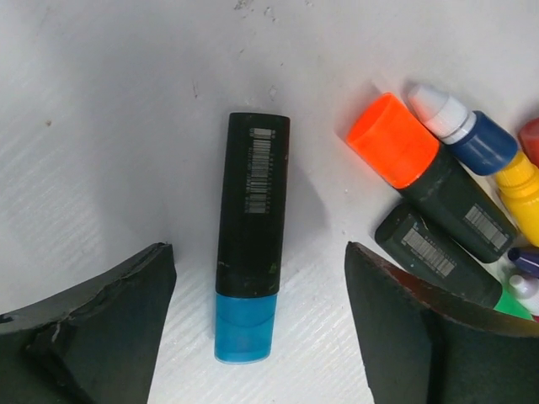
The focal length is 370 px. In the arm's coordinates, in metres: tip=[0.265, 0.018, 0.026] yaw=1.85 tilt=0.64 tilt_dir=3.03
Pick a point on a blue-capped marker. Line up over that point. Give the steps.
Blue-capped marker: at (258, 132)
Spot straight below the gripper: (258, 251)
Offset right in the image ≈ 0.001 m
Offset up in the image ≈ 0.048 m
Image right, in the arm's axes = (cos(yaw), sin(yaw)) = (cos(1.85), sin(1.85)) = (-0.276, 0.961)
Image up, in the arm's axes = (-sin(yaw), cos(yaw)) = (-0.961, -0.276)
Move = offset right × image right + offset up × image up = 0.001 × (-0.276, 0.961) + 0.048 × (-0.961, -0.276) = (-0.046, -0.012) m
Goal = tip + move = (0.265, 0.018) + (-0.046, -0.012) = (0.219, 0.006) m
Length of the move = √((-0.046)² + (-0.012)²) = 0.048 m
Already lined up (within 0.02 m)? 0.048 ≥ 0.02, so no
